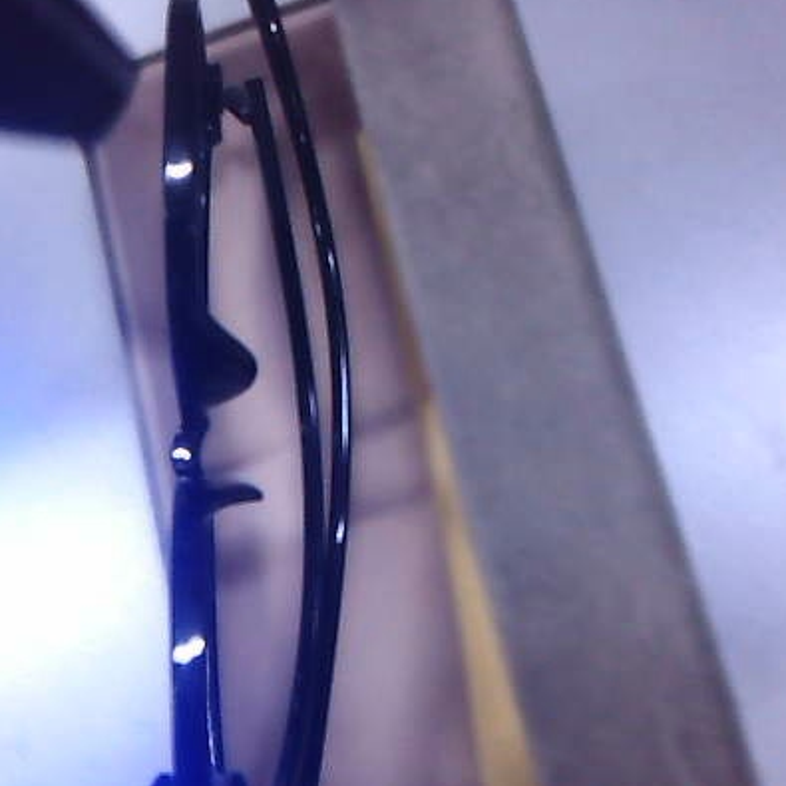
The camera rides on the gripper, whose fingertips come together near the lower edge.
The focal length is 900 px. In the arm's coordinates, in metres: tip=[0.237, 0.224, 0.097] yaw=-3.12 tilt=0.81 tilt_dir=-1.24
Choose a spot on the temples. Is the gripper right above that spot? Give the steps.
Temples: at (309, 454)
Where the gripper would land: (357, 718)
Gap right in the image: about -0.006 m
Gap up in the image: about 0.046 m
Image right, in the arm's axes = (cos(yaw), sin(yaw)) = (cos(-3.12), sin(-3.12)) = (-1.000, -0.022)
Image up, in the arm's axes = (-sin(yaw), cos(yaw)) = (0.022, -1.000)
Move = gap right * image right + gap up * image up = -0.006 * (-1.000, -0.022) + 0.046 * (0.022, -1.000) = (0.007, -0.046) m
Target = tip + move = (0.237, 0.224) + (0.007, -0.046) = (0.244, 0.178) m
Length of the move = sqrt(0.007^2 + (-0.046)^2) = 0.047 m
Lined up (within 0.02 m)? 0.047 >= 0.02, so no
